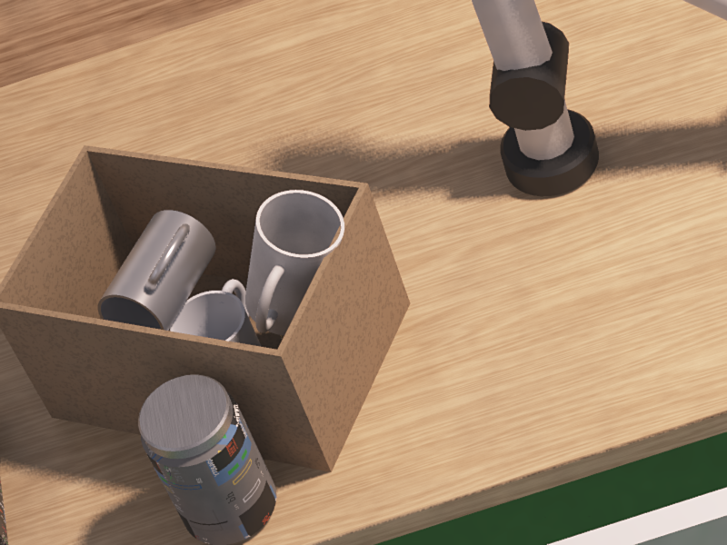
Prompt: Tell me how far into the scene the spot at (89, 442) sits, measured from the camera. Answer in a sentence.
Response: That's 2.09 metres.

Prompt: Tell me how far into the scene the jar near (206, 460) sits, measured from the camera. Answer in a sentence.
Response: That's 1.88 metres.

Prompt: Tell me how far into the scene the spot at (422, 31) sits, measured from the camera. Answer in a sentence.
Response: That's 2.36 metres.

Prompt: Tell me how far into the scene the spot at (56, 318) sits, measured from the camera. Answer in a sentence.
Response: That's 1.97 metres.

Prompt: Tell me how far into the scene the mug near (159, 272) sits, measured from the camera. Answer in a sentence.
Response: That's 1.97 metres.

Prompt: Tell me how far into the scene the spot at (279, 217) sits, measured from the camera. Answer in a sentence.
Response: That's 2.00 metres.

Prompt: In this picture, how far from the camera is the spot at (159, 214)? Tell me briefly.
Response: Somewhere near 2.06 metres.

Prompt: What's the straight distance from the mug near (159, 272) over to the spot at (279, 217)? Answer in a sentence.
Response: It comes to 0.12 metres.

